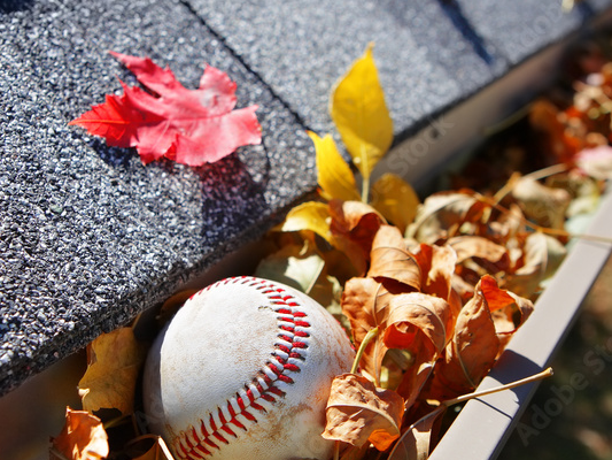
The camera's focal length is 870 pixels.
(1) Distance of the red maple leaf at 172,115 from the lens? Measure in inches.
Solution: approx. 13.6 inches
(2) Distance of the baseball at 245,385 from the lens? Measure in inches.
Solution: approx. 11.8 inches
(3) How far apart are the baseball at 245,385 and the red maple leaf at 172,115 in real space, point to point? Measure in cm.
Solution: approx. 11.3 centimeters
